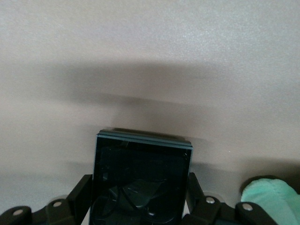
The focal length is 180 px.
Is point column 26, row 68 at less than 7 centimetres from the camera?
No
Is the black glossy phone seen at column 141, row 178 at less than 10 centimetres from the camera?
No
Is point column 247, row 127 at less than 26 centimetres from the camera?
Yes
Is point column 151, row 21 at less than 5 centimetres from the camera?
No
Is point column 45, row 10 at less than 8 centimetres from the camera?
No
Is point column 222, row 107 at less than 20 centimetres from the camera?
Yes
